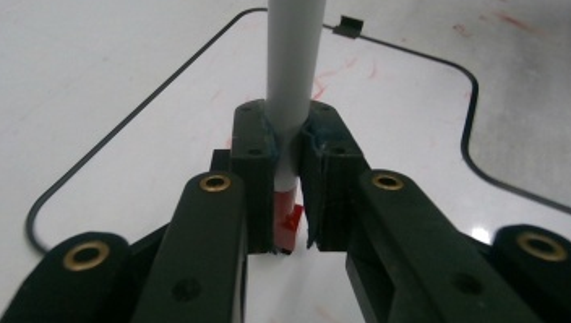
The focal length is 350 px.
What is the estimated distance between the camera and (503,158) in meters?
0.184

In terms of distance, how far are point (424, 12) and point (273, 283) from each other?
23.6 centimetres

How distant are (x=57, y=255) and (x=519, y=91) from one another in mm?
247

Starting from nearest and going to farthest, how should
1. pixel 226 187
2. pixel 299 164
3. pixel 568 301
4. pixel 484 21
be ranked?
pixel 568 301, pixel 226 187, pixel 299 164, pixel 484 21

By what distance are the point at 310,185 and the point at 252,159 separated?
2.0 cm

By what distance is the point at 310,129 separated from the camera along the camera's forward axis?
94mm

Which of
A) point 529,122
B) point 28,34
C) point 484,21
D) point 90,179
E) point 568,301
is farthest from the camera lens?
point 484,21

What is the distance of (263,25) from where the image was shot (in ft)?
0.783

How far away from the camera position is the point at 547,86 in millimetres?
223

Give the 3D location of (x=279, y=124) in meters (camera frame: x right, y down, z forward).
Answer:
(-0.002, -0.010, 0.093)

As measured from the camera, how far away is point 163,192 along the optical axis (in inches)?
6.06

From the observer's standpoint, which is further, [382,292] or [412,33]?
[412,33]

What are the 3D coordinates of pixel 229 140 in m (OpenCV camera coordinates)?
(-0.028, -0.011, 0.175)

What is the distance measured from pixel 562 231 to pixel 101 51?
0.264 meters

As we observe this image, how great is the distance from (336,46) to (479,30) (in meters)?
0.112

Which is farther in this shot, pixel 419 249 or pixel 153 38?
pixel 153 38

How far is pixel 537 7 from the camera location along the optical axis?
0.930 feet

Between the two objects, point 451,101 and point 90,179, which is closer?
point 90,179

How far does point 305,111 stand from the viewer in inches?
3.65

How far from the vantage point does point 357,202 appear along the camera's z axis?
7.5 cm

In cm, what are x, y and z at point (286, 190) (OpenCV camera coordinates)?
(0.0, 0.9, 10.7)

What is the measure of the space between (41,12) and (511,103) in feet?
1.042

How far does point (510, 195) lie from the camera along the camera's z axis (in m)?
0.166
